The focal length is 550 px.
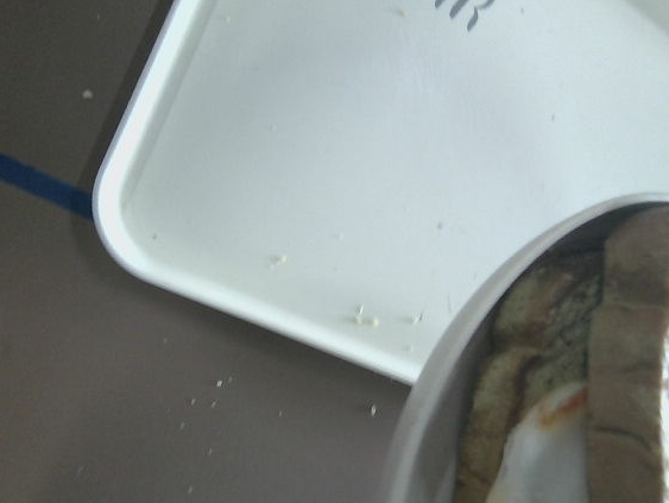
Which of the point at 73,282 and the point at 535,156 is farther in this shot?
the point at 535,156

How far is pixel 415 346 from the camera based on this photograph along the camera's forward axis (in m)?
0.29

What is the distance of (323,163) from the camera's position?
266 millimetres

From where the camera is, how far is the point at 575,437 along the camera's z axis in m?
0.15

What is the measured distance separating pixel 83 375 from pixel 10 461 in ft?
0.14

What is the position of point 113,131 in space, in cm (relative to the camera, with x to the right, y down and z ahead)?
(-9.3, -5.1, 23.5)

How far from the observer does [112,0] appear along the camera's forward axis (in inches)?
9.21

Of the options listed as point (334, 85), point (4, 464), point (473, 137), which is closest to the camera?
point (4, 464)

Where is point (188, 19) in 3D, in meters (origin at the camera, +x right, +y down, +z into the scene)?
(-0.063, -0.100, 0.241)

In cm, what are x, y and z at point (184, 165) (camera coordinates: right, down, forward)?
(-6.5, -3.7, 24.3)

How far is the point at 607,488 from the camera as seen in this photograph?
0.14 m

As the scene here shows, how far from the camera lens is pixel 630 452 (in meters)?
0.14

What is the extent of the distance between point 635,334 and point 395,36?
7.46 inches

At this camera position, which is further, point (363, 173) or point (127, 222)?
point (363, 173)

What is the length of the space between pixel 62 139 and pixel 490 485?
0.674 feet

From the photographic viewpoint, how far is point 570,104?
31.7 centimetres

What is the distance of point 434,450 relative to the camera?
0.16 metres

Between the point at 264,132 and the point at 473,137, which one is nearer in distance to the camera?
the point at 264,132

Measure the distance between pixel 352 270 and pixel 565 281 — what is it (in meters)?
0.12

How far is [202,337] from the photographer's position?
0.25 meters

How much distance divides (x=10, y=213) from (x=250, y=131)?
0.10 metres

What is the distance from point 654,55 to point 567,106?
2.99 inches

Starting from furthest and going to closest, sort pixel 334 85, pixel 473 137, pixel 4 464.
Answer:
pixel 473 137, pixel 334 85, pixel 4 464
